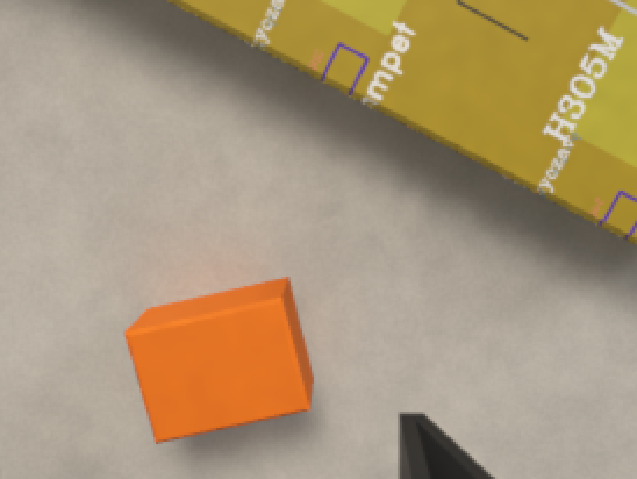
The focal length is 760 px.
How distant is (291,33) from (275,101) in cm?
2.2

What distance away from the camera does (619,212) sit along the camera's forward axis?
135 millimetres

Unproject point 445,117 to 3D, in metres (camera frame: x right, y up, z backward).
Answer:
(0.022, 0.022, -0.133)

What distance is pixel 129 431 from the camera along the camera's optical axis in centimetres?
16.6

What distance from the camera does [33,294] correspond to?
0.528 feet

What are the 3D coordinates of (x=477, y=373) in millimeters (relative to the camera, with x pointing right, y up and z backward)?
(34, -28, -160)

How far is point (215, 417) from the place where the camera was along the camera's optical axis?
0.475ft

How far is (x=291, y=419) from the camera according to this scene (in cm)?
16.4

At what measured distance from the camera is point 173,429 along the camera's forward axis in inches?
5.72

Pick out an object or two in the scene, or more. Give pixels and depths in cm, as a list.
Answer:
- block [222, 361]: 14.3 cm

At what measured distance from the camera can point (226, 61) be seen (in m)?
0.151

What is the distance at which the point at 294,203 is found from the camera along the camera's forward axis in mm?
156
